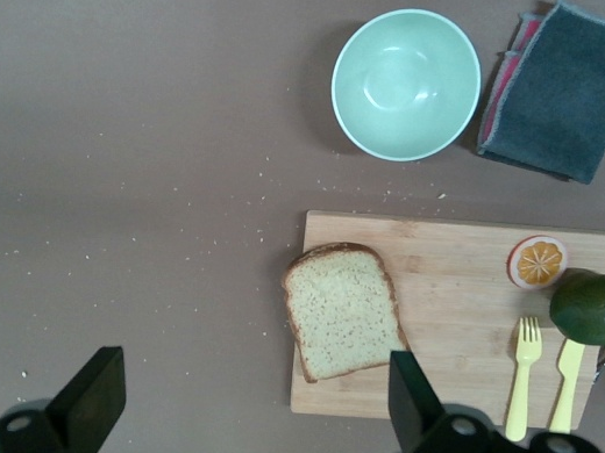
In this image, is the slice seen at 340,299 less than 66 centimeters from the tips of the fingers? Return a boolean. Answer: true
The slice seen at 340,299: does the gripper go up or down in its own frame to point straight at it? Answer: down
